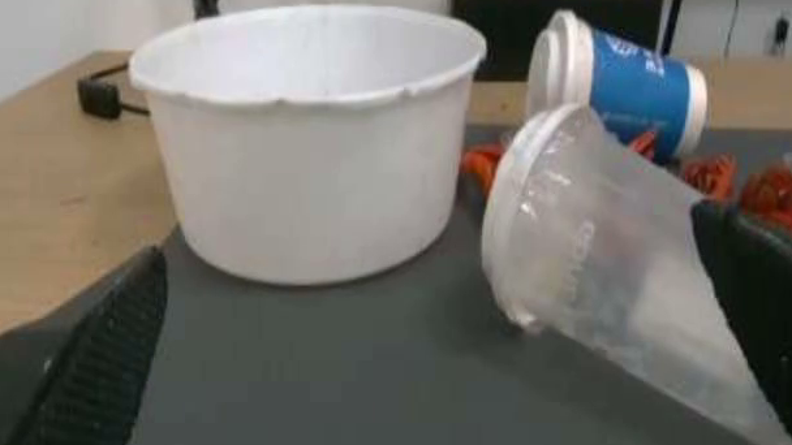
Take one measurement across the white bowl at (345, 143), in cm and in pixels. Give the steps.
Actual size ≈ 17.7 cm
Edges: (159, 150), (462, 140)
Size in the image = √((462 − 159)² + (150 − 140)²) = 303 px
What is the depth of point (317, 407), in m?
0.284
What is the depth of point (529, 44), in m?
0.702
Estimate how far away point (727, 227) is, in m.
0.108
